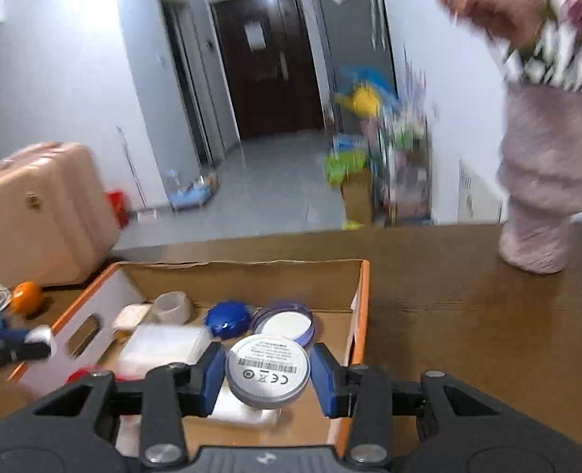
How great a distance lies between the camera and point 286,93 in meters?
4.435

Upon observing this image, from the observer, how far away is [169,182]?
9.596 feet

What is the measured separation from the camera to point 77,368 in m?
0.331

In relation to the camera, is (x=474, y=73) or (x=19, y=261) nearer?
(x=19, y=261)

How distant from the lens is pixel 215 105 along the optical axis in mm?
4082

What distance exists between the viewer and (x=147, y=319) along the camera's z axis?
15.29 inches

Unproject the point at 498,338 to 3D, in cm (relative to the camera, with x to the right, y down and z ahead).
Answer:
(22.0, 10.1, 30.9)

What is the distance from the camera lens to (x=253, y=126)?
4707 millimetres

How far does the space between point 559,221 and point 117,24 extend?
9.722 ft

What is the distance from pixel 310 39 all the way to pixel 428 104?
3010mm

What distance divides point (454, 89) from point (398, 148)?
0.567 m

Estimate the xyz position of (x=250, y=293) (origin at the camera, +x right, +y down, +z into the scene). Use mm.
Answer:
(-48, 66, 404)

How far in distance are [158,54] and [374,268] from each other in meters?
3.184

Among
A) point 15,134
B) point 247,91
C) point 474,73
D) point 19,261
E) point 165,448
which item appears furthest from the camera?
point 247,91

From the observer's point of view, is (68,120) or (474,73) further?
(68,120)

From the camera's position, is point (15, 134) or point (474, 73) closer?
point (474, 73)

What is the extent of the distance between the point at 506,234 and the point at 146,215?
9.952 ft

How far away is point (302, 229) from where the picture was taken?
7.424 ft

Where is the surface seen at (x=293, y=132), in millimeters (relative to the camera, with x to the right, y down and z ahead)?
(51, -1440, 4689)

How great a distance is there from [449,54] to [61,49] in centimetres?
292.2

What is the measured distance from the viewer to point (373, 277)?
0.441 m

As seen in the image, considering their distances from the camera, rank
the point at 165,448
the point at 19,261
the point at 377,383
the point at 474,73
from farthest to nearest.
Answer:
the point at 474,73 > the point at 19,261 > the point at 377,383 > the point at 165,448

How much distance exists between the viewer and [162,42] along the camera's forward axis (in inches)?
111.74
